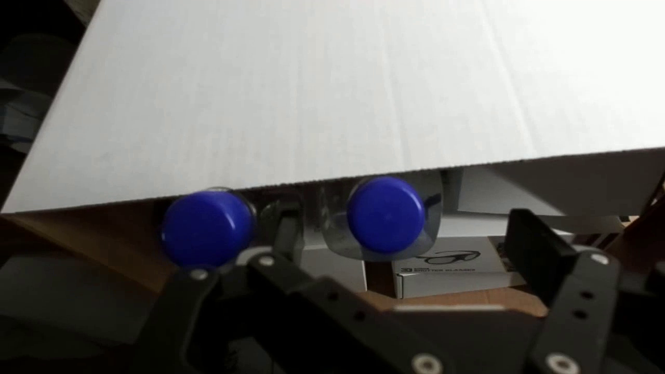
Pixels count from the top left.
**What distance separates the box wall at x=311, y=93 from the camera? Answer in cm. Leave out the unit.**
18.1

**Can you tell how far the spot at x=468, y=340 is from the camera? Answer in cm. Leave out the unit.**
8.6

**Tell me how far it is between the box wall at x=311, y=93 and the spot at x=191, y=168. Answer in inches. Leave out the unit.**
2.6

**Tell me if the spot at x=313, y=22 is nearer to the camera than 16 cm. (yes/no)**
no

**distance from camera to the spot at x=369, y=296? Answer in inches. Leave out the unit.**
17.4

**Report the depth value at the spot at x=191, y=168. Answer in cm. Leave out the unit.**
17.0

